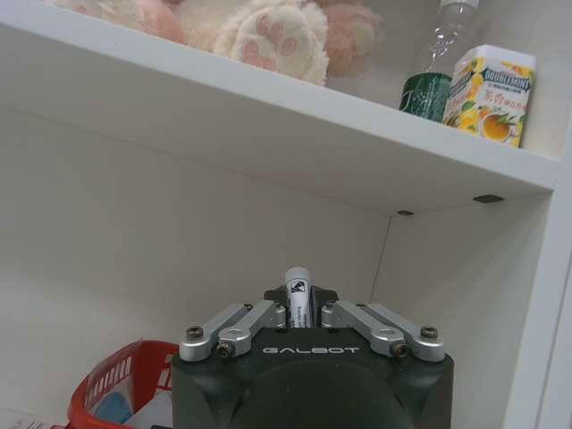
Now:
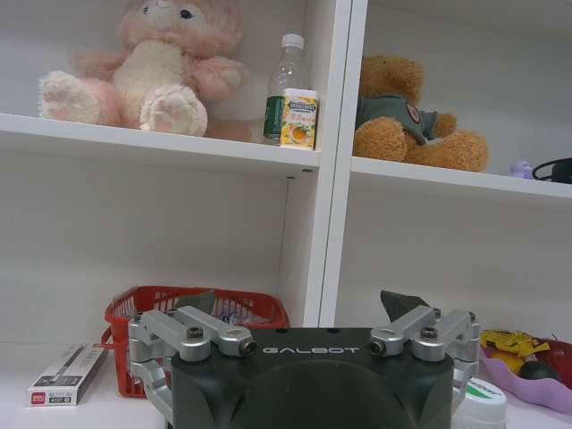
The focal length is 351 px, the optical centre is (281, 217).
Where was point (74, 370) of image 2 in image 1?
out of view
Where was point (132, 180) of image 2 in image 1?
[168, 179]
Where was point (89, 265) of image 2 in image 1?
[79, 293]
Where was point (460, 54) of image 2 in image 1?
out of view
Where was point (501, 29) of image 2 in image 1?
out of view
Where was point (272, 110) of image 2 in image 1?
[418, 96]
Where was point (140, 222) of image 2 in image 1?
[167, 241]
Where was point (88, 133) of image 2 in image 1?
[112, 41]
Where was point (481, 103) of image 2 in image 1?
out of view
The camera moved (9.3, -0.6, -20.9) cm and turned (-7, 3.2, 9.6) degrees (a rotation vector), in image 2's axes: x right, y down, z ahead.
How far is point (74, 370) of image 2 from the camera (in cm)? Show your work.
Match in image 1: out of view, so can't triangulate
Depth by eye ≈ 47.9 cm
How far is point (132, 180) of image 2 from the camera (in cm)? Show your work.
Match in image 1: (168, 179)
Lens distortion: small
Corrected for the turn = (168, 179) rotated by (7, -3.2, -9.6) degrees = (135, 156)
Parallax in y = 156 - 180 = -24 px
Pixels from centre = 156 - 217 = -61 px
Depth = (focal length * move down - pixels from centre * move ahead) / parallax = (351 * (-0.6) - (-61) * (-20.9)) / (-24) = (-210.6 - 1274.9) / (-24) = -1485.5 / (-24) = 61.9 cm
